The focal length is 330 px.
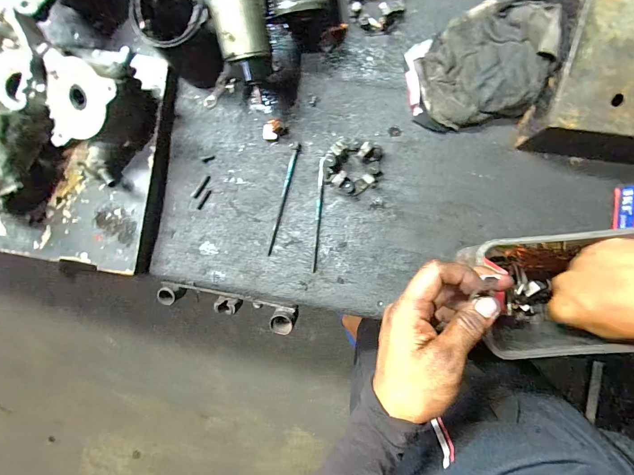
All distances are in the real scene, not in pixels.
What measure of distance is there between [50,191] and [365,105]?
1.390ft

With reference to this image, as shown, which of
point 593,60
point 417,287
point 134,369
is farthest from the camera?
point 134,369

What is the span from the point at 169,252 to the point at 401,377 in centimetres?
33.9

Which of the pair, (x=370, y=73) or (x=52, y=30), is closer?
(x=370, y=73)

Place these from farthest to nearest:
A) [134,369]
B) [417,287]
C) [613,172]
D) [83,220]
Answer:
[134,369], [83,220], [613,172], [417,287]

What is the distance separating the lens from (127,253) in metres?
0.418

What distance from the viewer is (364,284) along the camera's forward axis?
41.5cm

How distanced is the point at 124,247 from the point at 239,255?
14.4 cm

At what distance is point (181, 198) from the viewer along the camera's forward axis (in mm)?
446

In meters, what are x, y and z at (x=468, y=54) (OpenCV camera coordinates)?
(0.174, -0.209, 0.377)

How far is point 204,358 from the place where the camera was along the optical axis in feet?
5.372

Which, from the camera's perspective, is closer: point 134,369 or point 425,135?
point 425,135

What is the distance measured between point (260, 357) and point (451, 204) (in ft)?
4.879

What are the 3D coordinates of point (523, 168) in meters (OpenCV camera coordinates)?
(0.245, -0.082, 0.389)

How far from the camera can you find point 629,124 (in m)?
0.308

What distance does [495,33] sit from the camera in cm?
36.7

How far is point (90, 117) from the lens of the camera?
0.359 metres

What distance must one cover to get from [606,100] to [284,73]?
1.121 ft

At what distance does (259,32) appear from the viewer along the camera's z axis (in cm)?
33.6

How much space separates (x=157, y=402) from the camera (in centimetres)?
164.8

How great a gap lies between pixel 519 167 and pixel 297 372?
151.1 cm

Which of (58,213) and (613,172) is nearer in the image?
(613,172)

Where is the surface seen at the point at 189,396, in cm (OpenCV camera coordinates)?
(-65.5, 82.0, 168.7)
